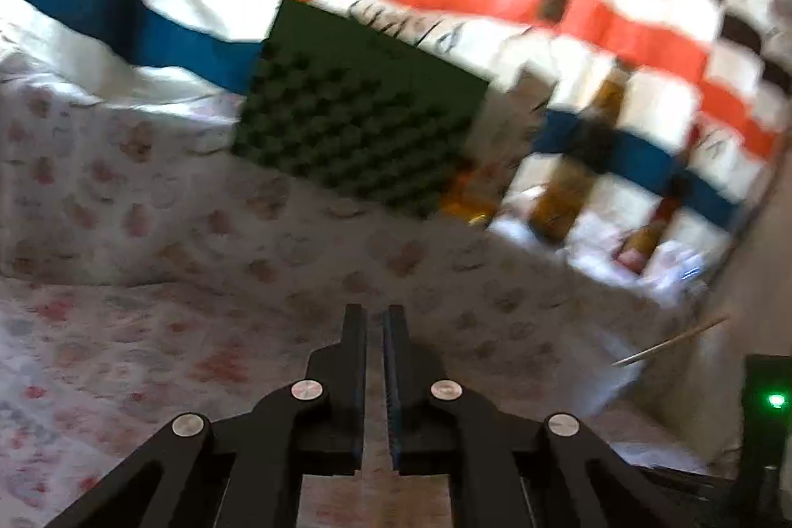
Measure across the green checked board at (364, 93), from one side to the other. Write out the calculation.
True span ~ 12.5 cm
Opposite edges: (330, 188), (386, 36)
Span in the image = sqrt((386 - 330)**2 + (188 - 36)**2) = 162 px
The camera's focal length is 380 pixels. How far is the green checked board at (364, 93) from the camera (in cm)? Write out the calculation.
Distance from the camera = focal length * true span / span in the image = 380 * 12.5 / 162 = 29.3 cm
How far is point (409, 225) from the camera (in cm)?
33.7
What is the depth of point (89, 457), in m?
0.144
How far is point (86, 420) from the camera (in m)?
0.166
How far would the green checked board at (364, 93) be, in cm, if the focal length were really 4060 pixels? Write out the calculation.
Distance from the camera = focal length * true span / span in the image = 4060 * 12.5 / 162 = 313.3 cm
